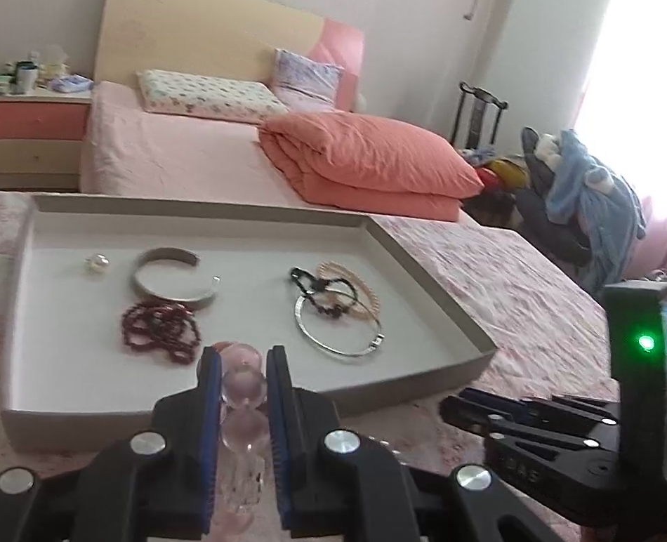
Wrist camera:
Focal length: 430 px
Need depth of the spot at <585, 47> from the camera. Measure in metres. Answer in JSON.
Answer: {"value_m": 2.20}
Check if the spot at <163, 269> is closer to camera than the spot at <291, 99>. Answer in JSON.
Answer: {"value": true}
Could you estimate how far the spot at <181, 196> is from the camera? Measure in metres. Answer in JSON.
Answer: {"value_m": 1.06}
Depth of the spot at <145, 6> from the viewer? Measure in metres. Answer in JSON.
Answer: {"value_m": 1.60}
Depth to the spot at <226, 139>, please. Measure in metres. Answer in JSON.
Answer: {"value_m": 1.53}
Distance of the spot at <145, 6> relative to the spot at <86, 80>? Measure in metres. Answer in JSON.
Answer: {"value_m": 0.46}
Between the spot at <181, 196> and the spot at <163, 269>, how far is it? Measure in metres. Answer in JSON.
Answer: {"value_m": 0.83}
